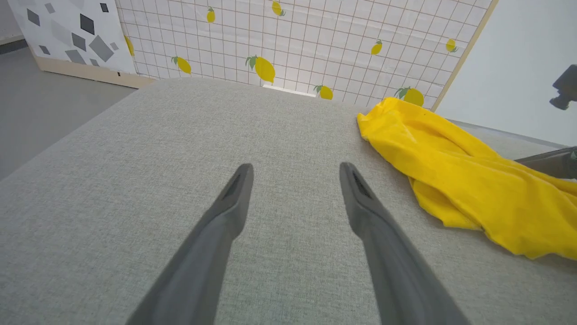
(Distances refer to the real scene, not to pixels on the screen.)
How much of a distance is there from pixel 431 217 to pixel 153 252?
0.761 ft

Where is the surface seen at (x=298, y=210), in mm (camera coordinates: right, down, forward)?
(9, 49, 189)

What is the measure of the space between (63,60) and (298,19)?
1.10 metres

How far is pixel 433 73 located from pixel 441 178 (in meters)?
0.74

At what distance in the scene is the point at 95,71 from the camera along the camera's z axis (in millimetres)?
975

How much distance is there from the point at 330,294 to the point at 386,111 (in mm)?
262

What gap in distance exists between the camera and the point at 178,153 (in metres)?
0.23

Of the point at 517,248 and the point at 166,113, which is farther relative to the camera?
the point at 166,113

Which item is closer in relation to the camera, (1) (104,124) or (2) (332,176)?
(2) (332,176)

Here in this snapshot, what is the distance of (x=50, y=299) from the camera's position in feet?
0.41

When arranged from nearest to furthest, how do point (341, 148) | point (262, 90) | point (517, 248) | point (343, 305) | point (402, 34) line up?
point (343, 305)
point (517, 248)
point (341, 148)
point (262, 90)
point (402, 34)

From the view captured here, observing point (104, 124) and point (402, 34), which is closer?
point (104, 124)

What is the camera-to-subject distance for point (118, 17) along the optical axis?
2.625 feet

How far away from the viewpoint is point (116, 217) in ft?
0.56

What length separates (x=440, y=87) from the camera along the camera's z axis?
2.574ft

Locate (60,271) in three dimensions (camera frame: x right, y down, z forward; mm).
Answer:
(-151, 79, 136)

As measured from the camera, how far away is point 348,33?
72.5 centimetres

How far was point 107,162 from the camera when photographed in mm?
214

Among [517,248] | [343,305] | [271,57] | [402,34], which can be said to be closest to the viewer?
[343,305]

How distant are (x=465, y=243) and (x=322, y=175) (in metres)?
0.14

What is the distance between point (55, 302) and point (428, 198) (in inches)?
11.21

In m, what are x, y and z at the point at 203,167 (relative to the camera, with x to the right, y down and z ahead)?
(-0.083, 0.014, 0.217)

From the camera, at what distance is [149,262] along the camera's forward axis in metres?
0.15
